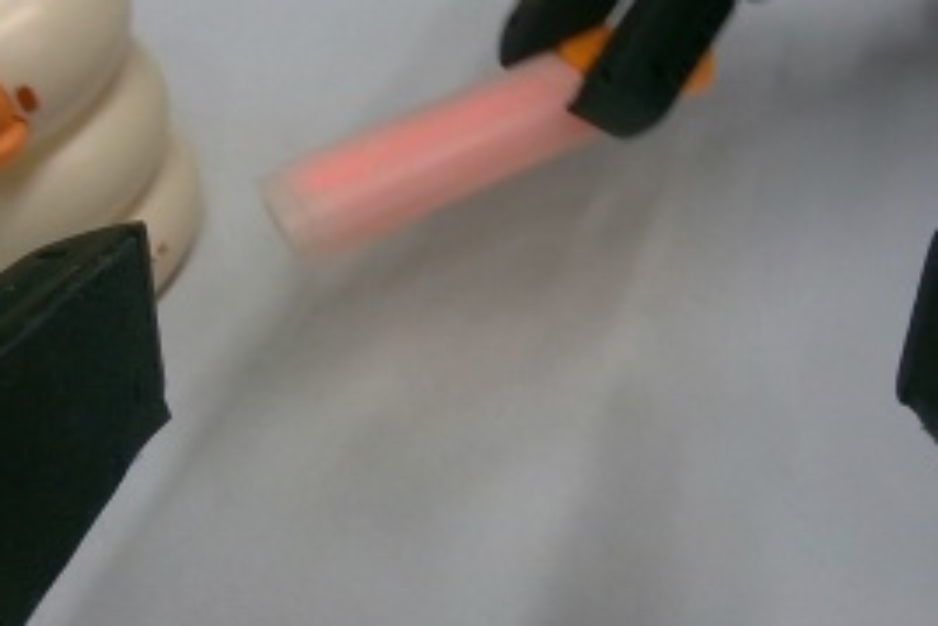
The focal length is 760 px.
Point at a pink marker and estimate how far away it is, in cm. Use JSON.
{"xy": [390, 176], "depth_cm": 17.0}
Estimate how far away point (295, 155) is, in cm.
27.3
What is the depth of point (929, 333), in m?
0.083
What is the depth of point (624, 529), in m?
0.179
